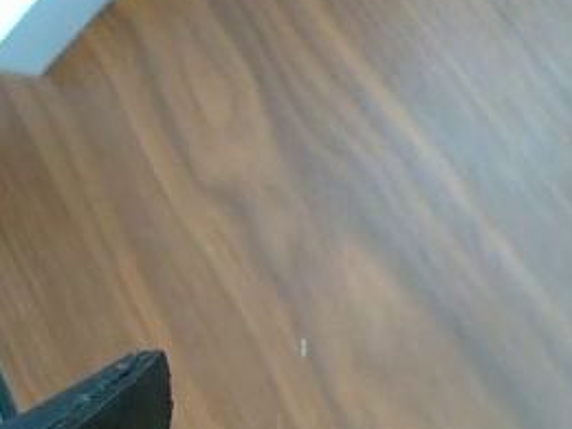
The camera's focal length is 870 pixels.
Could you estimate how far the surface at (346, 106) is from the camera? 29.8 cm from the camera.
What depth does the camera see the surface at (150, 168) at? I'd say 35.6 cm.
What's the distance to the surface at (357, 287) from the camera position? Somewhere near 29.3 cm.
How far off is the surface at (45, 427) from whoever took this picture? It's roughly 10.9 cm from the lens.
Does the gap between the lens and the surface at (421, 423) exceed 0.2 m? Yes.
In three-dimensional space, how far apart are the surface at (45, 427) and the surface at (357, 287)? The distance is about 19.2 cm.
